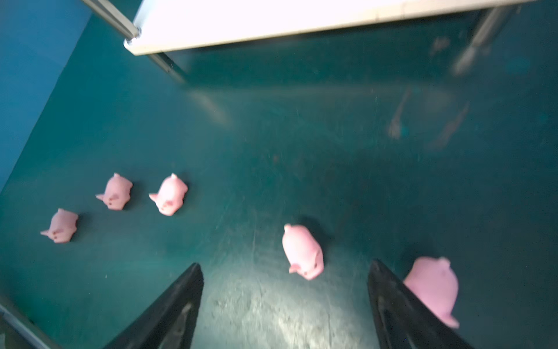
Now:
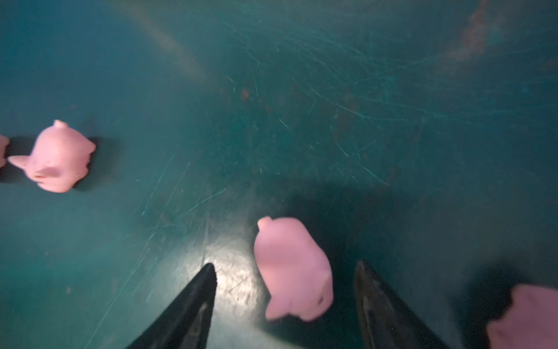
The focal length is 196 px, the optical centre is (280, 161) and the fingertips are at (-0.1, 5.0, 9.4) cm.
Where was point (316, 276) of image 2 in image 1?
[312, 253]
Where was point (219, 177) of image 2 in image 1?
[261, 205]
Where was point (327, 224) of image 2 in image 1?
[321, 230]
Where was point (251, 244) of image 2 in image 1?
[279, 242]
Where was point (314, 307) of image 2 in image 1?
[312, 269]
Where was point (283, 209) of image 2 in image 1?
[297, 222]
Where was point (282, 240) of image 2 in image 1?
[295, 235]
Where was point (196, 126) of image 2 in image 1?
[247, 176]
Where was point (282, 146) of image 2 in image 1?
[296, 188]
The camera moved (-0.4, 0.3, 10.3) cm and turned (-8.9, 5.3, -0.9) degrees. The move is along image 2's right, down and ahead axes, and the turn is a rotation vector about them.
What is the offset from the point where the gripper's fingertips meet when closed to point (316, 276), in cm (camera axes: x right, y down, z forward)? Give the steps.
Match in image 1: (312, 253)
Lens distortion: small
With the camera's turn undone = (312, 253) rotated by (8.9, -5.3, 0.9) degrees = (291, 218)
Shift in y = 218 - 276 = -58 px
Pixels from centre = 218 - 161 = 57 px
Depth = (focal length × move down - pixels from centre × move ahead) / shift = (196 × 0.3 - 57 × 10.3) / (-58) = (58.8 - 587.1) / (-58) = -528.3 / (-58) = 9.1 cm
Right of the camera ≈ 1.7 cm
Down from the camera ≈ 5.0 cm
From the fingertips = (right, down, depth) - fingertips = (1.7, 5.0, 9.1) - (-0.1, 5.0, 9.4) = (1.8, 0.0, -0.3) cm
Between the fingers? yes
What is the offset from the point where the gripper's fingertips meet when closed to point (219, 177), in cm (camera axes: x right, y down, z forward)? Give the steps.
Match in image 1: (261, 205)
Lens distortion: small
With the camera's turn undone = (261, 205) rotated by (8.9, -5.3, 0.9) degrees = (243, 174)
Shift in x = 243 - 219 = 24 px
Pixels from centre = 243 - 280 = -37 px
Depth = (focal length × move right - pixels from centre × move ahead) / shift = (196 × (-0.4) - (-37) × 10.3) / 24 = (-78.4 - (-381.1)) / 24 = 302.7 / 24 = 12.6 cm
Right of the camera = (x - centre x) × depth / focal length = (219 - 280) × 12.6 / 196 = -3.9 cm
Down from the camera = (y - centre y) × depth / focal length = (177 - 161) × 12.6 / 196 = 1.0 cm
From the fingertips = (right, down, depth) - fingertips = (-3.9, 1.0, 12.6) - (-0.1, 5.0, 9.4) = (-3.8, -4.0, 3.2) cm
Between the fingers? no
